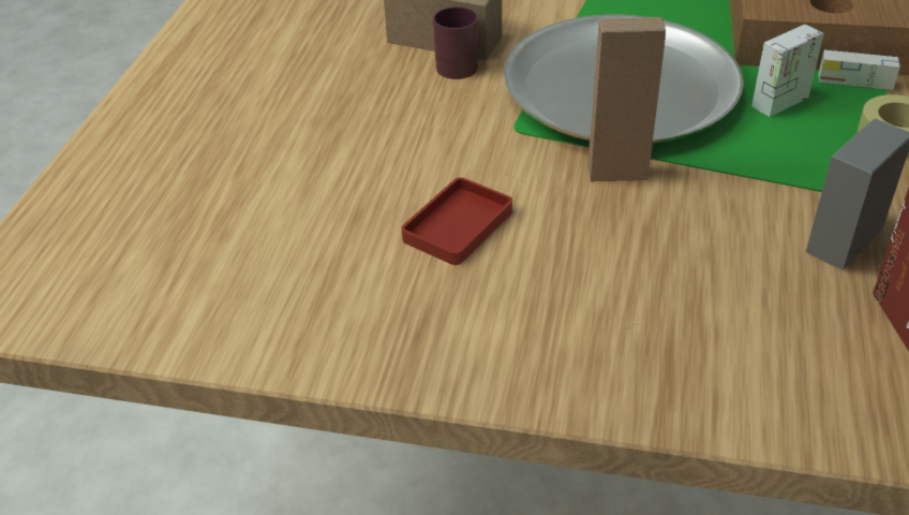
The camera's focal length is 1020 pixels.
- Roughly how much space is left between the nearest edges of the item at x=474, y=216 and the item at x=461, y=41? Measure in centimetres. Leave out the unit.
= 14
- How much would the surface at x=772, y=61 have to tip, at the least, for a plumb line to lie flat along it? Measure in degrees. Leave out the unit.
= 0
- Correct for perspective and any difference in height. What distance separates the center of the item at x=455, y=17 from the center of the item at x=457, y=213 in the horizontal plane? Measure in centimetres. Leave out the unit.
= 20
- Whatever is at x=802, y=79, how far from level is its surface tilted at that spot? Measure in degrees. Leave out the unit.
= 90
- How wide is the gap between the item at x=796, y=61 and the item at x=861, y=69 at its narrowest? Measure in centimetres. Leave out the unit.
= 2
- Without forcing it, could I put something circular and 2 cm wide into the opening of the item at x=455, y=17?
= Yes.
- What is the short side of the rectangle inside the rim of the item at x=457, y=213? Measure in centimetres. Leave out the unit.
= 4
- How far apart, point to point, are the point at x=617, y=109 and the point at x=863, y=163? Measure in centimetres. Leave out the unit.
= 16
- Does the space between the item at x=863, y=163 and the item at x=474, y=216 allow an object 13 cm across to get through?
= Yes.
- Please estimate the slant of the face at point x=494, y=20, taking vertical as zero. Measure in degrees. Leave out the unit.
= 0
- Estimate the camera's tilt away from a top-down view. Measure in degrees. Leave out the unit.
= 48
